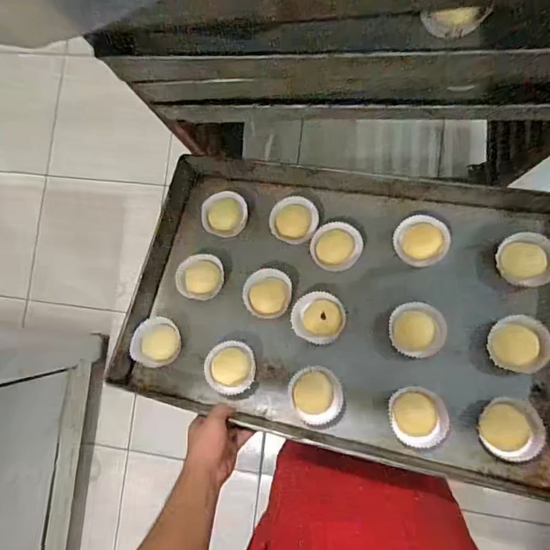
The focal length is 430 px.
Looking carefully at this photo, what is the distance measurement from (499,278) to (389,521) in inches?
16.28

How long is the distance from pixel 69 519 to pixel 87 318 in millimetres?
591

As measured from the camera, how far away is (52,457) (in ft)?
3.536

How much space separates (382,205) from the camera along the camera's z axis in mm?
715

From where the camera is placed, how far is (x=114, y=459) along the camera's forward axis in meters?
1.259

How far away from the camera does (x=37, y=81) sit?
1293 mm

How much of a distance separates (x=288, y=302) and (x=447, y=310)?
0.796 feet

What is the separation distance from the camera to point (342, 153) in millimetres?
1238

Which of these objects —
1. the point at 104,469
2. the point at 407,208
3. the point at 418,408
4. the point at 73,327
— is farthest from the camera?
the point at 73,327

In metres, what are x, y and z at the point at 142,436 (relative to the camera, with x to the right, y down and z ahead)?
(-0.399, 0.488, 1.305)

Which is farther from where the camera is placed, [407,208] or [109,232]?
[109,232]

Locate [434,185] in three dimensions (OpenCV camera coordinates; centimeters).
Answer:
(25.1, -14.0, 68.2)

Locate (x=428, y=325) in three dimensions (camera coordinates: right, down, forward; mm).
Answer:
(226, 75, 640)

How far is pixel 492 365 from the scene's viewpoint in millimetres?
615

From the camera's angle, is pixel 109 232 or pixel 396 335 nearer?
pixel 396 335

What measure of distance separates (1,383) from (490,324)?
0.909 m

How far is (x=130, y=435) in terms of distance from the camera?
1272 mm

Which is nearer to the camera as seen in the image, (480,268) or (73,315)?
(480,268)

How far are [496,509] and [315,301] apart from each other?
900mm

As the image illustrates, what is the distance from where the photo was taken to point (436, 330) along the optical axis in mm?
639

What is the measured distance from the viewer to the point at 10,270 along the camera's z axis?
1.720 meters

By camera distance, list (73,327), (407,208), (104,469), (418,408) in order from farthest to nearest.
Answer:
(73,327), (104,469), (407,208), (418,408)

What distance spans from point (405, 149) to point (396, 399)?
81.3cm
